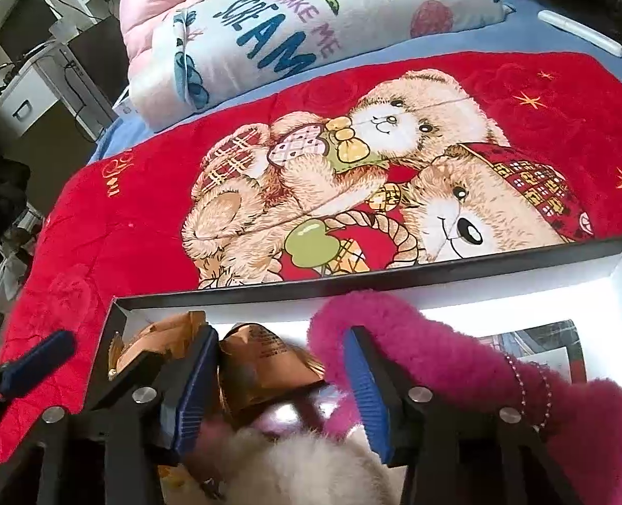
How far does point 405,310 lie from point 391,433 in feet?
0.227

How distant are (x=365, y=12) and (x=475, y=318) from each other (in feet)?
1.309

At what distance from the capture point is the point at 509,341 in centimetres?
13.1

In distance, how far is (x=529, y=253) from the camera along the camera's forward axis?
0.399 ft

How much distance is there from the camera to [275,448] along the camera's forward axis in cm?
8.6

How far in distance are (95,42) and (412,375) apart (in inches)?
45.86

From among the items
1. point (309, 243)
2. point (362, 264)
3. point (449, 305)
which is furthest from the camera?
point (309, 243)

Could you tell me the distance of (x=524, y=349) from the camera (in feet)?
0.412

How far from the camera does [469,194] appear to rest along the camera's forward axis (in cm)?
19.3

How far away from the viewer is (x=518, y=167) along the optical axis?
191 millimetres

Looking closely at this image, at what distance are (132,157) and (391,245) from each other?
357 mm

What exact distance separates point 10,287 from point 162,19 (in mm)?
1597

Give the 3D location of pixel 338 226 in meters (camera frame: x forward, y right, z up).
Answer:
(0.210, 0.018, 0.017)

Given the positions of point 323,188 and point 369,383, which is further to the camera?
point 323,188

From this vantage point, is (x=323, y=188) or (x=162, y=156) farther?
(x=162, y=156)

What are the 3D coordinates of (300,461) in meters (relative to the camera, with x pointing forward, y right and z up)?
(0.079, -0.002, -0.061)

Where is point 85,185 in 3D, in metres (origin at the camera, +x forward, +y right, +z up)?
(0.372, -0.323, 0.099)

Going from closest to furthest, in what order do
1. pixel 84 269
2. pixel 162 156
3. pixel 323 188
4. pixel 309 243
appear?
1. pixel 309 243
2. pixel 323 188
3. pixel 84 269
4. pixel 162 156

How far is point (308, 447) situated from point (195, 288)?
157 millimetres

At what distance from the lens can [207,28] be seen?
0.383 m

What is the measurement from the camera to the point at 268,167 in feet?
0.878

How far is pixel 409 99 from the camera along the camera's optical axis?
0.268 meters

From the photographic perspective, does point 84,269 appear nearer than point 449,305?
No
